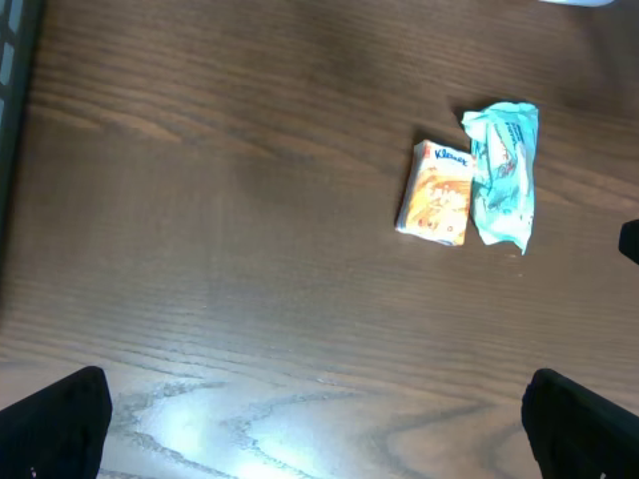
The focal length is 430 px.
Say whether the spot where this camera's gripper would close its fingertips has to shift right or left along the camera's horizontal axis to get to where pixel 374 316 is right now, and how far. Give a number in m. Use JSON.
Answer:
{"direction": "right", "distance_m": 0.047}

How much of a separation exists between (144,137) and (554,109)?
0.36m

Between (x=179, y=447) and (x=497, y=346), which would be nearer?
(x=179, y=447)

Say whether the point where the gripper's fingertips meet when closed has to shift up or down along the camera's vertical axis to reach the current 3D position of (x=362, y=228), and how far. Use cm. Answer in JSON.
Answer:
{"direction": "up", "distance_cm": 4.3}

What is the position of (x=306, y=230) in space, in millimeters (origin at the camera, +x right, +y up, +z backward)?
(-10, 7, -351)

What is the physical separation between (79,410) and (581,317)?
1.347 ft

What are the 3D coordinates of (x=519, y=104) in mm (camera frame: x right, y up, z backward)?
(168, 113, -362)

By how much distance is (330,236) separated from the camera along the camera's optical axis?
354 mm

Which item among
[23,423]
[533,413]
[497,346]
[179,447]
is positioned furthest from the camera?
[497,346]

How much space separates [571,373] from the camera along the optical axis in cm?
37.8

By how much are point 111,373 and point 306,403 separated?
0.15 meters

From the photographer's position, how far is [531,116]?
363mm

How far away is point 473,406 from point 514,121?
23.7 cm

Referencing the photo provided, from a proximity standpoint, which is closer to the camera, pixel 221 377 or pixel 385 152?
pixel 221 377

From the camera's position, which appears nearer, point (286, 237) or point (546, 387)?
point (546, 387)

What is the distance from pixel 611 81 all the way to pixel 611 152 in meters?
0.07

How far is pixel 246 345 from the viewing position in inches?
13.37

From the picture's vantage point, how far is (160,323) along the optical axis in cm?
33.1

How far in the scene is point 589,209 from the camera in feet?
1.28

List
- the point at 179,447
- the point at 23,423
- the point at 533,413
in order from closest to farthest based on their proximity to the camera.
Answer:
the point at 23,423, the point at 533,413, the point at 179,447

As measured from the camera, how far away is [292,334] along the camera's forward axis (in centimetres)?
34.5

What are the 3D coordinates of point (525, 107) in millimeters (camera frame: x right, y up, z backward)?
(173, 112, -364)

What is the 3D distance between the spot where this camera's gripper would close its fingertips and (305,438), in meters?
0.28

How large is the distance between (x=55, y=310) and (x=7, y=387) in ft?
0.21

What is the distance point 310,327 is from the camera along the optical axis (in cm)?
34.8

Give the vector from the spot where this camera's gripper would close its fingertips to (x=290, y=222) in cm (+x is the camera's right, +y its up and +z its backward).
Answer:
(-2.2, 4.7, -25.5)

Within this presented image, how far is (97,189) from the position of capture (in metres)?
0.33
